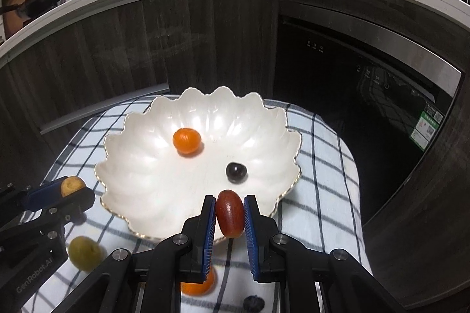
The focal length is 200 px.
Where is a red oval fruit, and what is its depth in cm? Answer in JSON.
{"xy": [230, 213], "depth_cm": 11.0}
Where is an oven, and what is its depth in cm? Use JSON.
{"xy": [356, 79], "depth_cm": 38.1}
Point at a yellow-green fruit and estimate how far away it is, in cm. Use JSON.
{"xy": [85, 252], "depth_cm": 16.8}
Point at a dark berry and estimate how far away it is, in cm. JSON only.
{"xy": [253, 304], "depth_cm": 15.7}
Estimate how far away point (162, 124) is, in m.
0.351
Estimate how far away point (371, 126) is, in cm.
38.2
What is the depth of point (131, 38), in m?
0.508
